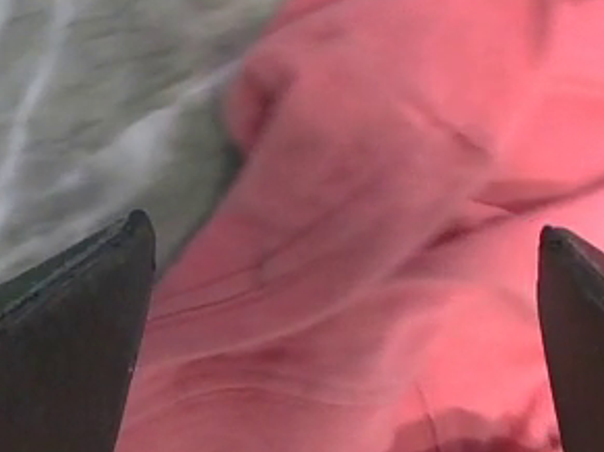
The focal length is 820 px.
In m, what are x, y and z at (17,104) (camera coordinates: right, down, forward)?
(-0.060, -0.026, 0.177)

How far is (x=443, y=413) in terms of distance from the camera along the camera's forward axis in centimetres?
25.9

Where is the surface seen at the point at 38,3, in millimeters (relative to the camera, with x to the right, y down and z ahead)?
(-55, -47, 172)

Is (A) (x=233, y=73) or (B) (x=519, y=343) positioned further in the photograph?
(B) (x=519, y=343)

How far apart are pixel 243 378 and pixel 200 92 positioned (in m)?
0.069

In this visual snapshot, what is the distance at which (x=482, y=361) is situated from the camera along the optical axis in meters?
0.255

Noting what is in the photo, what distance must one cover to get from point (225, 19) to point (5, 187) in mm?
62

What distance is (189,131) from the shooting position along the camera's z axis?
19.6cm

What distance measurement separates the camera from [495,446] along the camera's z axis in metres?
0.268

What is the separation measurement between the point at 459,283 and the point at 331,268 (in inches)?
1.49

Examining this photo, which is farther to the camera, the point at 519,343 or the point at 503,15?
the point at 519,343

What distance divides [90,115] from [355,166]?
6.1 cm

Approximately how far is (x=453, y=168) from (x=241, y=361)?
0.225 ft

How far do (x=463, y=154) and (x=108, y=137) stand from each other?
8.3 centimetres

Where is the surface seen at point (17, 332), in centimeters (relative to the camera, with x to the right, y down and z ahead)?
(-3.3, 1.2, 10.0)

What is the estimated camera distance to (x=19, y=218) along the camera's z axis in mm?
185

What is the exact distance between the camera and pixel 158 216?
20.0 centimetres

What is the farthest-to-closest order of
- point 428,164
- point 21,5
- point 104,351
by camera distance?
1. point 428,164
2. point 21,5
3. point 104,351

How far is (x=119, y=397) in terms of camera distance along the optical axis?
0.454 feet

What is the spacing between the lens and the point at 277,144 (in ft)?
0.608

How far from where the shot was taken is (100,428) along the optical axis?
0.427 ft

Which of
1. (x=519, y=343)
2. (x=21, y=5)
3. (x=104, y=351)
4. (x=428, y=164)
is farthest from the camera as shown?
(x=519, y=343)
